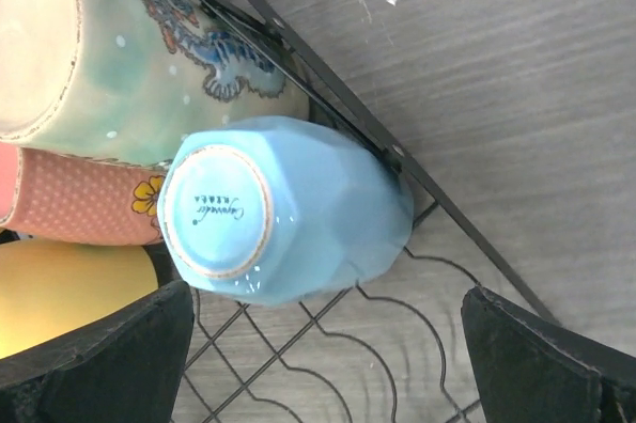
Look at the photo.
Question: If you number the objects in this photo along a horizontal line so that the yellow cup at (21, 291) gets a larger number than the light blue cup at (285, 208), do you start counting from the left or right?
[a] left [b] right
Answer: b

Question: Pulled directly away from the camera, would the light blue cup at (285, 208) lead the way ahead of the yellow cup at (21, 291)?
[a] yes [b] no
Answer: b

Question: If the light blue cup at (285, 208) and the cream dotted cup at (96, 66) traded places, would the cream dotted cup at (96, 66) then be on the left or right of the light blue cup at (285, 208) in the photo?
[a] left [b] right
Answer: b

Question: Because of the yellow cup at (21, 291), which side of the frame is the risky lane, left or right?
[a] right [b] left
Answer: b

